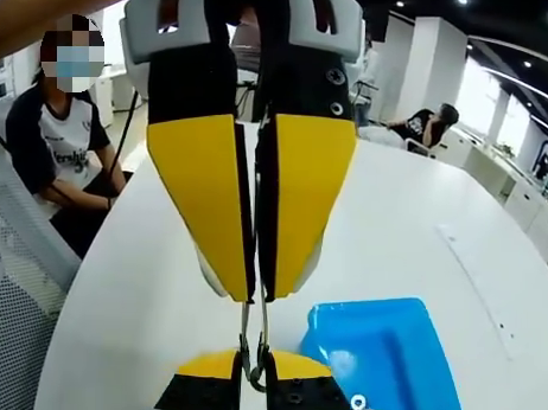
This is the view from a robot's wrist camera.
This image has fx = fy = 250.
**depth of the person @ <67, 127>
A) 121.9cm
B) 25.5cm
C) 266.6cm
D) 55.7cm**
D)

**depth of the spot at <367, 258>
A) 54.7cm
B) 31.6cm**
B)

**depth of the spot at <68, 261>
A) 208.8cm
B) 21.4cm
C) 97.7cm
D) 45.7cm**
B)

